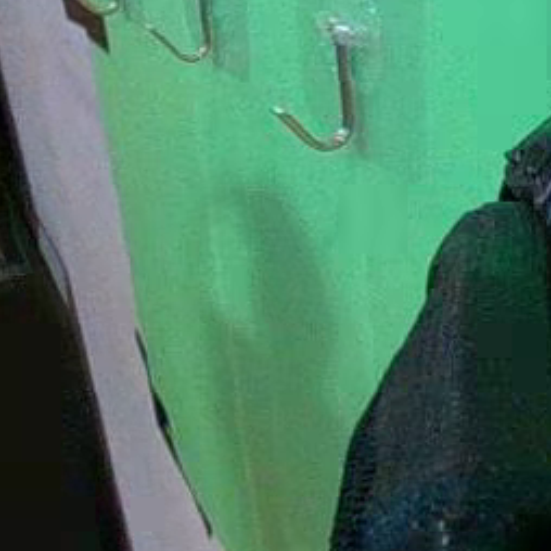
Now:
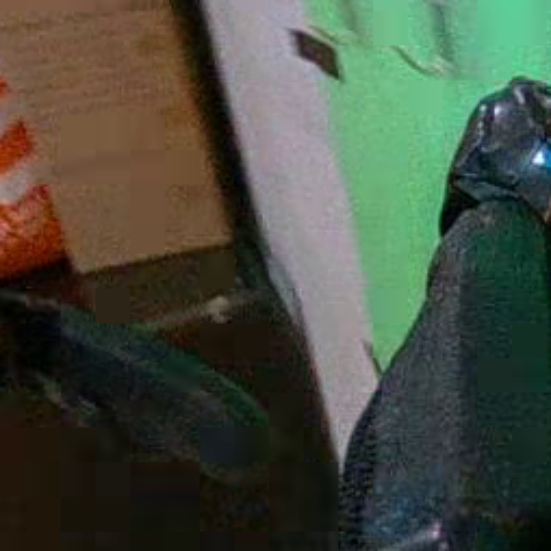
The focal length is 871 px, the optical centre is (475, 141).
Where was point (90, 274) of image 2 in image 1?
out of view
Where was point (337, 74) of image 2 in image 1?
[103, 44]
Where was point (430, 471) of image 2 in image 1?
on the gripper
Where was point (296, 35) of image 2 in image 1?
out of view
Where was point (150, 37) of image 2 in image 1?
out of view
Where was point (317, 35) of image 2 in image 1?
out of view
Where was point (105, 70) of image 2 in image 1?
out of view
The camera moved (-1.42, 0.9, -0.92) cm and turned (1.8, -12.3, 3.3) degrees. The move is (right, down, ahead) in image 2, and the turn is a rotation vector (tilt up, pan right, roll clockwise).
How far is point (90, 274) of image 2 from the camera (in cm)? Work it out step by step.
In image 1: out of view, so can't triangulate
Depth ≈ 90.2 cm
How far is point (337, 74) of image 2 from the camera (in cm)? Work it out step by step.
In image 1: (103, 44)
Lens distortion: small
With the camera's turn undone = (103, 44) rotated by (-1.8, 12.3, -3.3) degrees = (305, 92)
Parallax in x = 305 - 337 = -32 px
Pixels from centre = 305 - 475 = -170 px
Depth = (focal length × move right - pixels from centre × move ahead) / parallax = (871 × (-1.42) - (-170) × (-0.92)) / (-32) = (-1236.82 - 156.4) / (-32) = -1393.22 / (-32) = 43.5 cm
